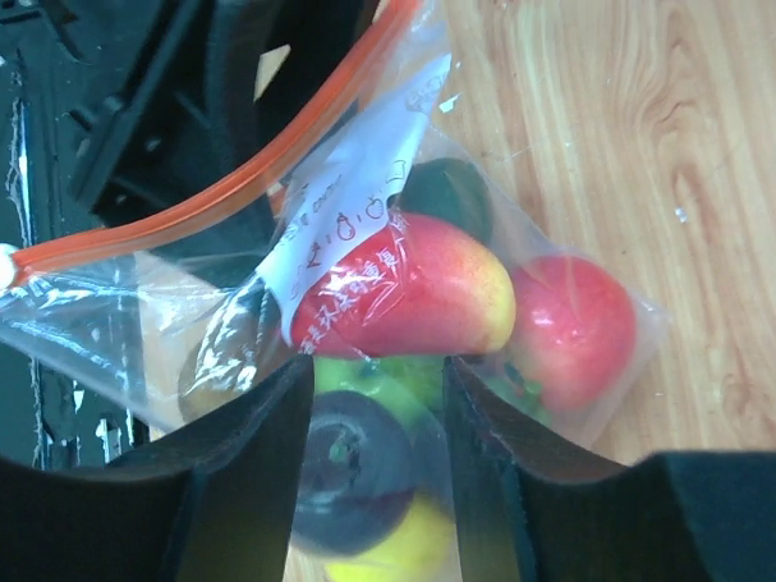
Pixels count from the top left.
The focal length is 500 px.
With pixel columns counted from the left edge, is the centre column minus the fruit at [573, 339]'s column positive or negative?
negative

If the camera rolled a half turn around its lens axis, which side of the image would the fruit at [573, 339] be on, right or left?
left

